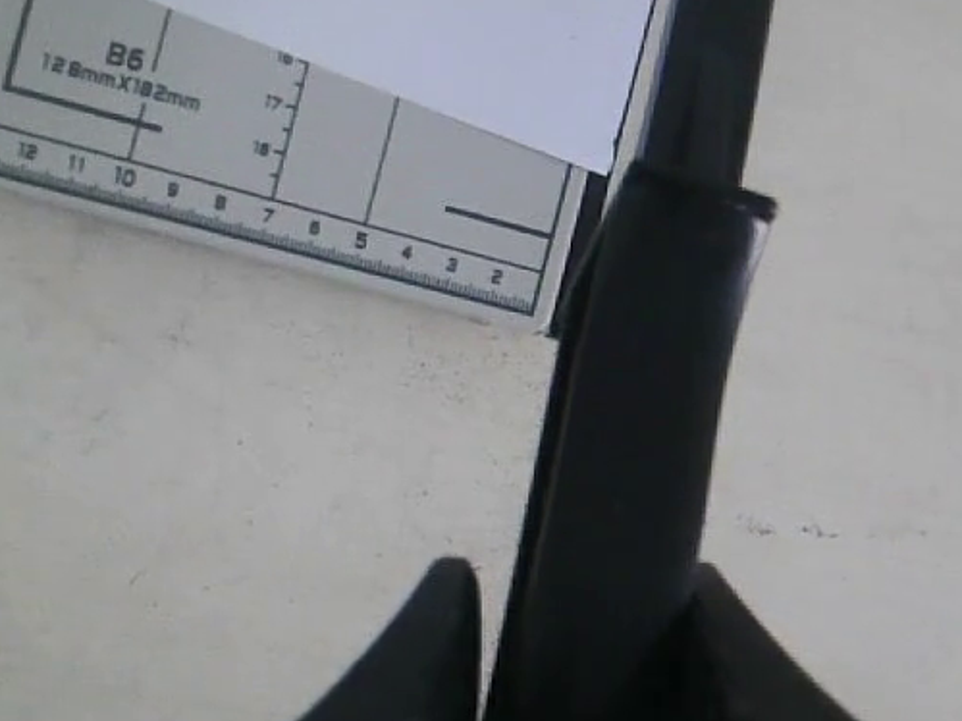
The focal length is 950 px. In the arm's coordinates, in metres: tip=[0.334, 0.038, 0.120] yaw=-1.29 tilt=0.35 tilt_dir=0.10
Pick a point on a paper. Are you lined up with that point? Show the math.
Paper: at (519, 43)
Spot straight below the gripper: (569, 625)
Error right in the image ≈ -0.006 m
Error up in the image ≈ 0.104 m
Image right, in the arm's axes = (cos(yaw), sin(yaw)) = (cos(-1.29), sin(-1.29)) = (0.277, -0.961)
Image up, in the arm's axes = (-sin(yaw), cos(yaw)) = (0.961, 0.277)
Move = error right * image right + error up * image up = -0.006 * (0.277, -0.961) + 0.104 * (0.961, 0.277) = (0.098, 0.035) m
Goal = tip + move = (0.334, 0.038) + (0.098, 0.035) = (0.432, 0.073) m
Length of the move = sqrt(0.098^2 + 0.035^2) = 0.104 m
Lined up (within 0.02 m)? 0.104 >= 0.02, so no
